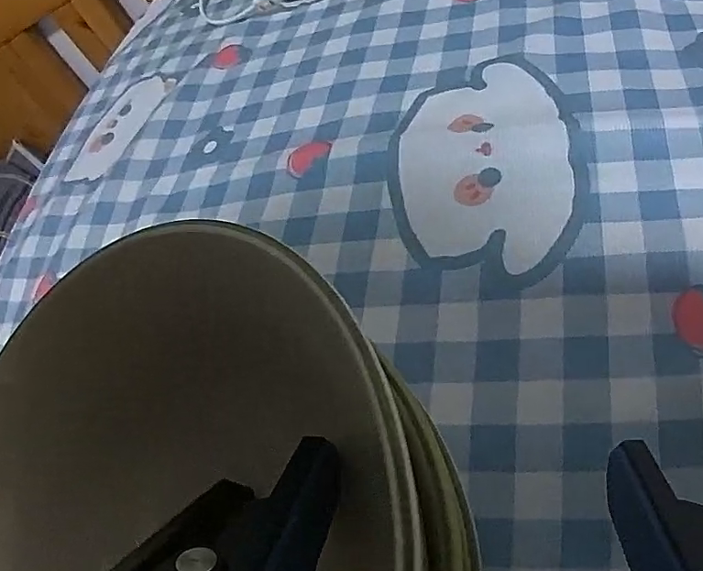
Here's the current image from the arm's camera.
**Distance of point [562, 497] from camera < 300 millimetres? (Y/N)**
Y

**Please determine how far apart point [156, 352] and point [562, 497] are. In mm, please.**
roughly 124 millimetres

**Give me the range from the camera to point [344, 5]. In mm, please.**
It's about 331 millimetres away.

